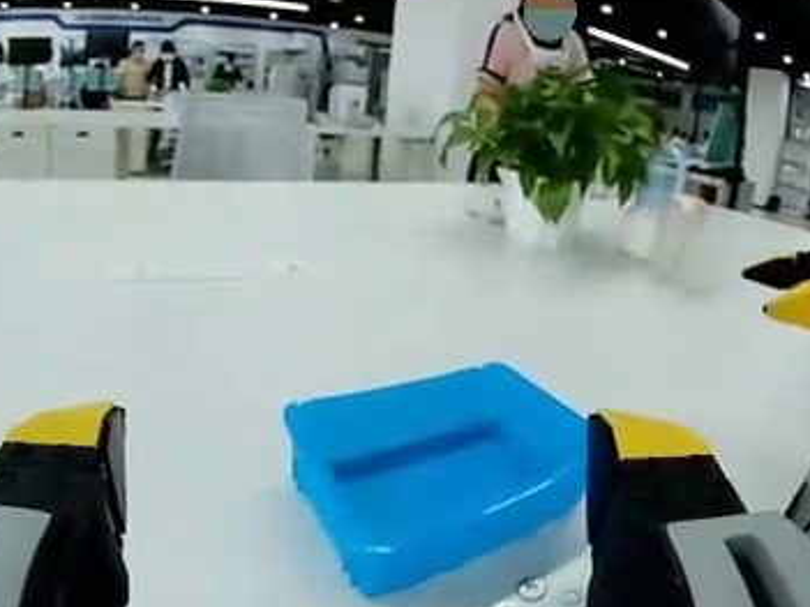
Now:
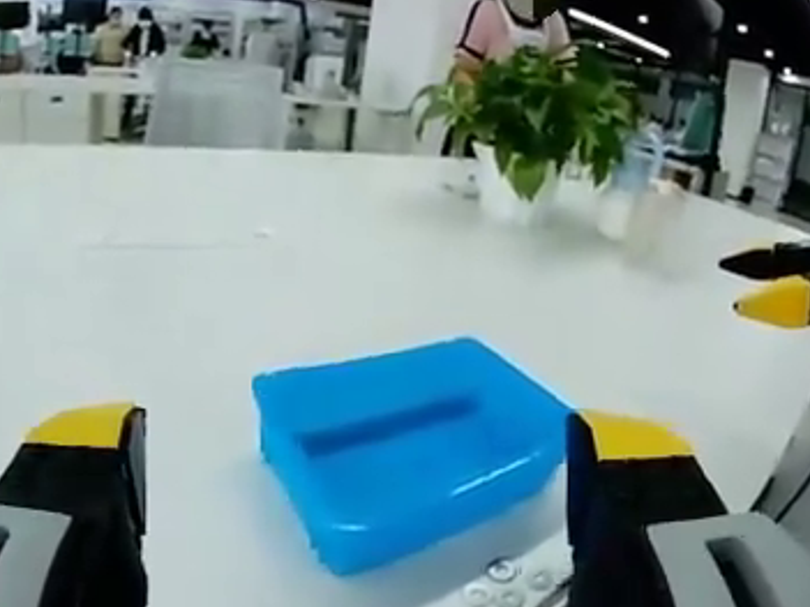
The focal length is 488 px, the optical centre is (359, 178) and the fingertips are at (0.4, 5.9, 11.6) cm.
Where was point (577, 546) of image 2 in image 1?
[595, 544]
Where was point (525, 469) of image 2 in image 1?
[552, 490]
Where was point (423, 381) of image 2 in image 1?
[453, 407]
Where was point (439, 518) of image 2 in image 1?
[468, 538]
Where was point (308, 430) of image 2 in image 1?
[339, 457]
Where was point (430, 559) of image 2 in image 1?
[459, 579]
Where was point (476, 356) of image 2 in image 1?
[505, 381]
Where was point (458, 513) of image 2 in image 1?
[486, 533]
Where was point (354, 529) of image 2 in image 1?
[384, 551]
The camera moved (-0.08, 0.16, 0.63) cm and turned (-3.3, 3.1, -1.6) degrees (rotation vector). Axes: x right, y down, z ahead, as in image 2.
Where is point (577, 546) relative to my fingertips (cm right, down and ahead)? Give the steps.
Same point in image 1: (595, 544)
Lens distortion: too large to triangulate
Depth ≈ 6.5 cm
Right of the camera ≈ 4.1 cm
Down from the camera ≈ 6.9 cm
Offset = (right, down, depth) - fingertips = (4.1, 6.9, 6.5) - (0.4, 5.9, 11.6) = (3.7, 1.0, -5.1) cm
Is that point where the fingertips would close? no
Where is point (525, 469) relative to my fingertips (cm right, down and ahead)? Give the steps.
Same point in image 1: (552, 490)
Lens distortion: too large to triangulate
Depth ≈ 21.9 cm
Right of the camera ≈ 8.9 cm
Down from the camera ≈ 15.7 cm
Offset = (right, down, depth) - fingertips = (8.9, 15.7, 21.9) - (0.4, 5.9, 11.6) = (8.5, 9.8, 10.3) cm
Is that point where the fingertips would close? no
